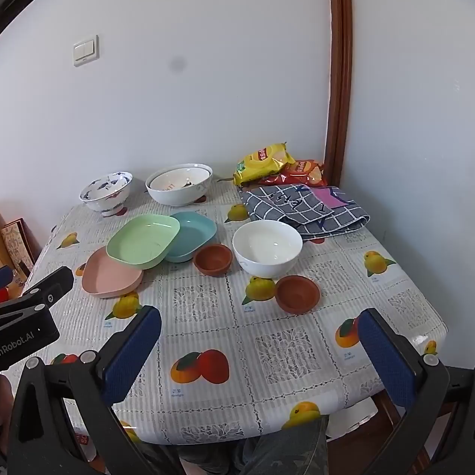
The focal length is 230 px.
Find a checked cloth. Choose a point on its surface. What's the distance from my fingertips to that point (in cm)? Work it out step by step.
Where the fingertips would meet: at (262, 306), depth ≈ 12.9 cm
Checked cloth: at (305, 208), depth ≈ 54.4 cm
Forward = object depth - fingertip depth = 54.4 - 12.9 = 41.5 cm
Right of the fingertips ≈ 10.9 cm
Down from the fingertips ≈ -11.9 cm
Distance = √(forward² + right² + down²) = √(41.5² + 10.9² + (-11.9)²) = 44.5 cm
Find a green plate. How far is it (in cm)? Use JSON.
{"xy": [144, 240], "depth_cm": 43.4}
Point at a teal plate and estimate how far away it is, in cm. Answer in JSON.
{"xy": [193, 232], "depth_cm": 50.4}
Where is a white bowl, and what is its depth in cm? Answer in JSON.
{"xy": [267, 248], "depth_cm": 45.1}
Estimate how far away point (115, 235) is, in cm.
40.8
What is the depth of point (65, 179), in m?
0.576
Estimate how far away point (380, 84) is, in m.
0.480
